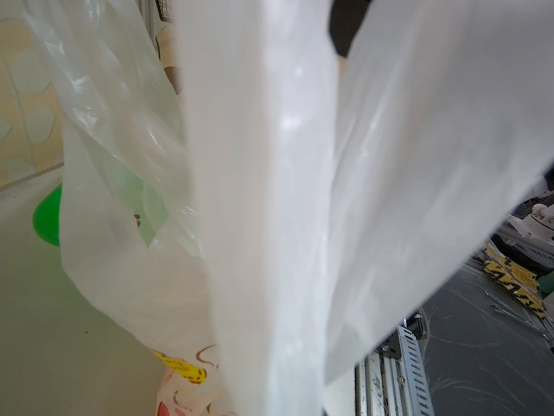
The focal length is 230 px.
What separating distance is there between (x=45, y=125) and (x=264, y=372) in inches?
26.65

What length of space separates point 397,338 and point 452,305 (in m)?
0.229

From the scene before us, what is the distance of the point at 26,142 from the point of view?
0.477 meters

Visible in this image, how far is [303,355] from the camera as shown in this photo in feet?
0.279

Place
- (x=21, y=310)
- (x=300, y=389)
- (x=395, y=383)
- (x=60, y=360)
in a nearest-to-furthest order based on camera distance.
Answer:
1. (x=300, y=389)
2. (x=60, y=360)
3. (x=21, y=310)
4. (x=395, y=383)

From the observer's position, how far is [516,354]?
1.621ft

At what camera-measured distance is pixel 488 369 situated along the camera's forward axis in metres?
0.446

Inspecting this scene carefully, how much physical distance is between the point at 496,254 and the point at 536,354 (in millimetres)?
378

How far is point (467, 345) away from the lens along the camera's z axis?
47.5 centimetres

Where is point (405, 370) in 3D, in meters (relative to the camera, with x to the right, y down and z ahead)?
(0.225, 0.266, 0.398)

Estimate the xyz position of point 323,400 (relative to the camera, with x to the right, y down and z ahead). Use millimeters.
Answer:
(69, 263, 336)

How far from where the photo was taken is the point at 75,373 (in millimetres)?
286

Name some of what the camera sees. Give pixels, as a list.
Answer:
- plastic bag (269, 181)

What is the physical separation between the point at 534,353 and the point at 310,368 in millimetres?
768

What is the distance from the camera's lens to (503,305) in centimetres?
60.5

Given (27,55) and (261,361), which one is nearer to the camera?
(261,361)

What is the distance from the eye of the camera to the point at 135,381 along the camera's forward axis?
0.966 ft

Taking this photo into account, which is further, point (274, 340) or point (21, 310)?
point (21, 310)
